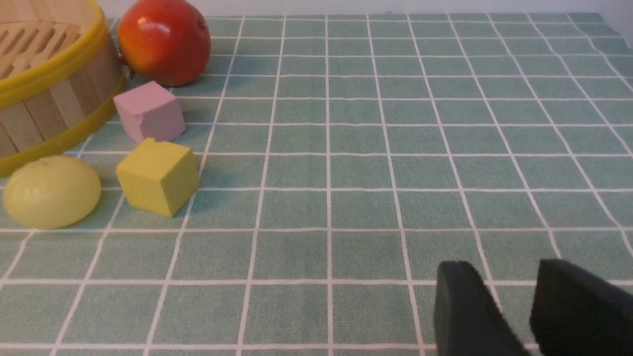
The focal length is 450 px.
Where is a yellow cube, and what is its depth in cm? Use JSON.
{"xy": [157, 171], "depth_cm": 28.9}
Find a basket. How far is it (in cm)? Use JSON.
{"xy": [62, 77], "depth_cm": 33.3}
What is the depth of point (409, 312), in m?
0.256
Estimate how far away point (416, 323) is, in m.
0.251
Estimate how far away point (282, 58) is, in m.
0.470
